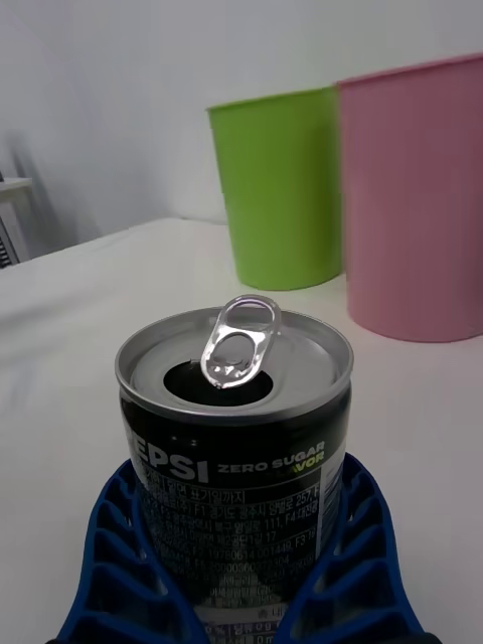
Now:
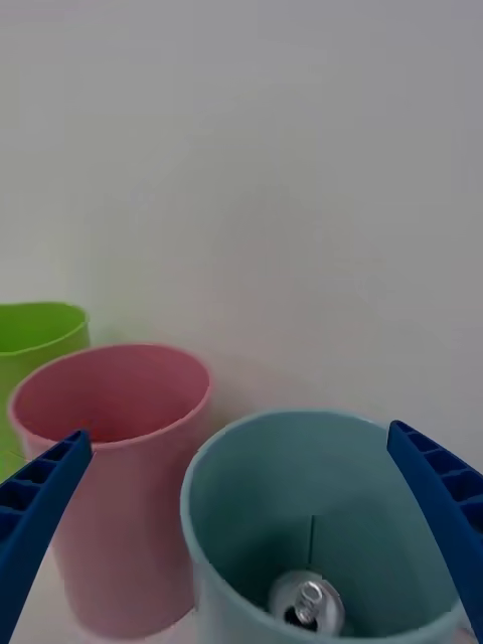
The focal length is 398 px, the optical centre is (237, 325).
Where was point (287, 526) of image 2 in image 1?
out of view
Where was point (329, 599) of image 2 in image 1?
out of view
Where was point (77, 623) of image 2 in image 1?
[379, 336]
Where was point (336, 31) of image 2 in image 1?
out of view
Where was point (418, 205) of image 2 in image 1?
out of view
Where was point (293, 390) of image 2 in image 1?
out of view
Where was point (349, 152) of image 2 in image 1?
out of view
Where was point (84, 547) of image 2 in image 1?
[418, 218]
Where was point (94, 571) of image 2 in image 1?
[421, 250]
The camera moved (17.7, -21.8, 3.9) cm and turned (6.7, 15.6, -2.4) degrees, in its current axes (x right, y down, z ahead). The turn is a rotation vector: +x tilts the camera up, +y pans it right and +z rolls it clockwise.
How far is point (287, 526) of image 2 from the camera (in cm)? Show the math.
Same point in image 1: out of view, so can't triangulate
Estimated depth ≈ 33.4 cm
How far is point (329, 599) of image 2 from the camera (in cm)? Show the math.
Same point in image 1: out of view, so can't triangulate
Estimated depth ≈ 33.0 cm
